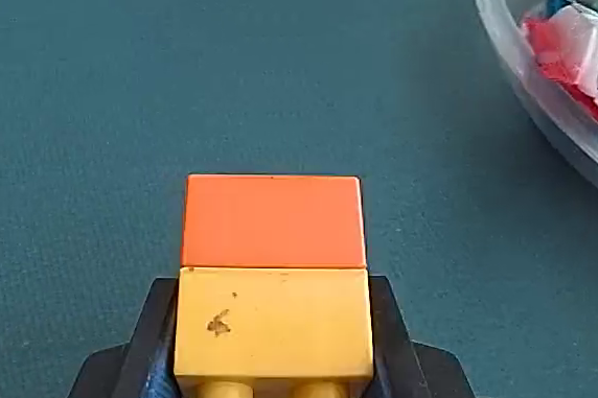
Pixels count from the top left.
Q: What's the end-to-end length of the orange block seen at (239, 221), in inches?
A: 1.2 inches
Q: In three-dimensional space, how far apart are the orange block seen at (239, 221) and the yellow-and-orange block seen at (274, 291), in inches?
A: 0.6 inches
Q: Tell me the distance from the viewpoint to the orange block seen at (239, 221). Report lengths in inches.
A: 4.3 inches
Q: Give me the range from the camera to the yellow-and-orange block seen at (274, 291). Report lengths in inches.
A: 4.0 inches
